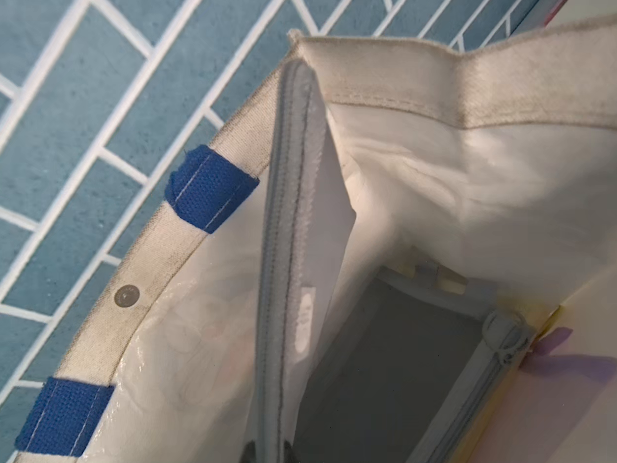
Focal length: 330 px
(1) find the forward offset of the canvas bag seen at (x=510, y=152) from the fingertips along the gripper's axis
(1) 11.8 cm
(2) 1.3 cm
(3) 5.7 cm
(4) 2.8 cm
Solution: (3)
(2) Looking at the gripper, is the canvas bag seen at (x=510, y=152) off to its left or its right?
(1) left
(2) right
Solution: (2)
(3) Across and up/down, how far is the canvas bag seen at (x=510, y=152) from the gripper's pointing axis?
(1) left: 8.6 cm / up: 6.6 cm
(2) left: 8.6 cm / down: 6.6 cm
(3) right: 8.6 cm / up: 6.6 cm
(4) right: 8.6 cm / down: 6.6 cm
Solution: (3)
